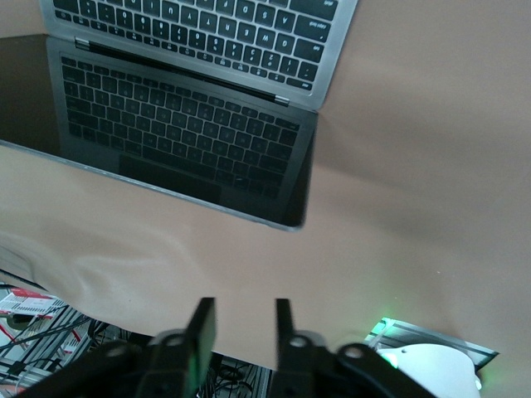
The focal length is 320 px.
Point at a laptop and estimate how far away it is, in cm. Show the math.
Pixel: (188, 99)
Endpoints: (56, 115), (316, 115)
Apparent size = 316 - 56 = 260 px
Actual size: about 22.5 cm
Distance from the camera = focal length * actual size / apparent size = 320 * 22.5 / 260 = 27.7 cm
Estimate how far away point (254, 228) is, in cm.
45.2
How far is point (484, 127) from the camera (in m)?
0.323
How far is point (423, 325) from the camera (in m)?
0.510
